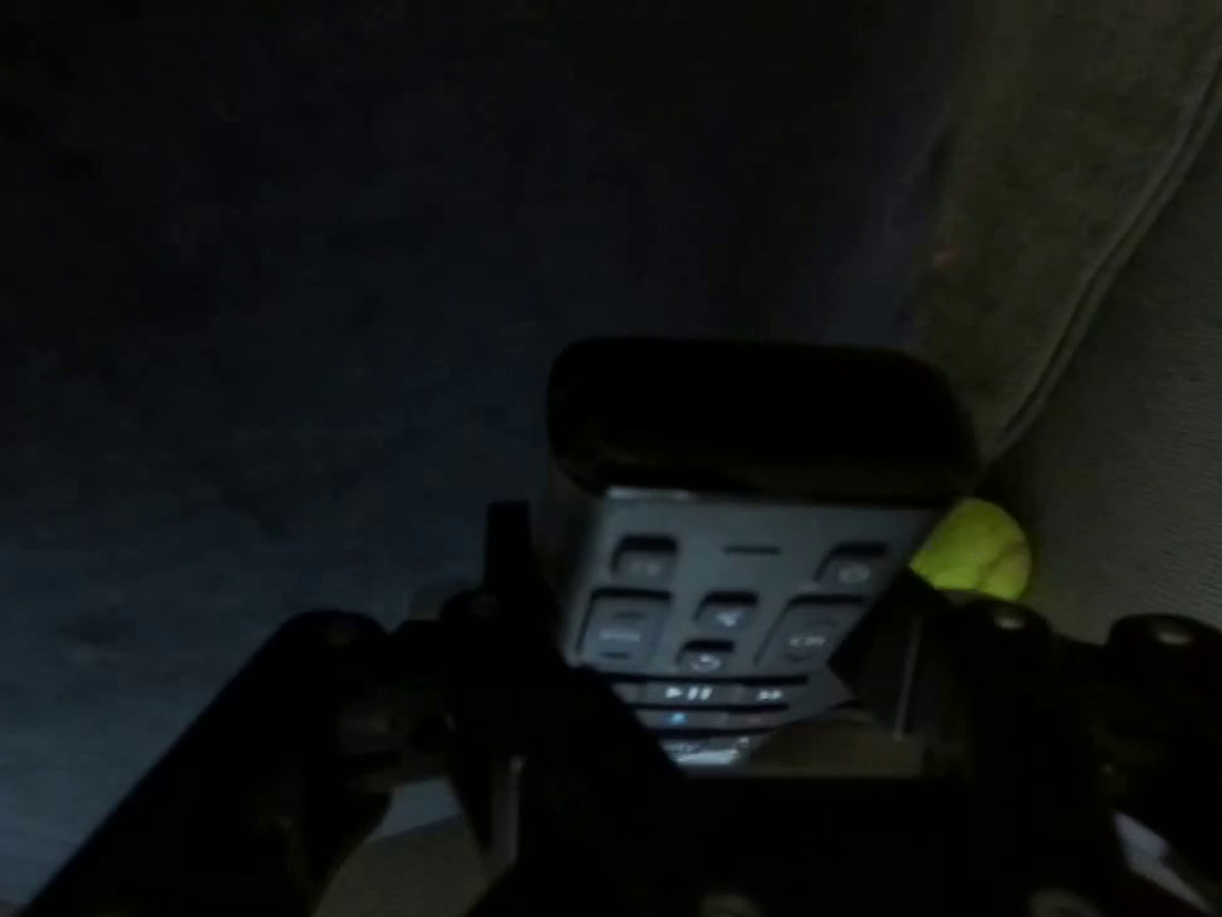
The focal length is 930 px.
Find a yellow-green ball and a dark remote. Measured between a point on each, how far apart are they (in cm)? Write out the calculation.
Yellow-green ball: pixel (974, 558), depth ≈ 43.4 cm
Dark remote: pixel (765, 462), depth ≈ 11.1 cm
Gap across the image ≈ 19.7 cm
Depth gap = 43.4 − 11.1 = 32.3 cm
Total distance = √(gap across the image² + depth gap²) = √(19.7² + 32.3²) = 37.8 cm
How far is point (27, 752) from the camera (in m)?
0.243
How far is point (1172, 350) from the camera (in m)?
0.363
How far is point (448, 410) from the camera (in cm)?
19.4
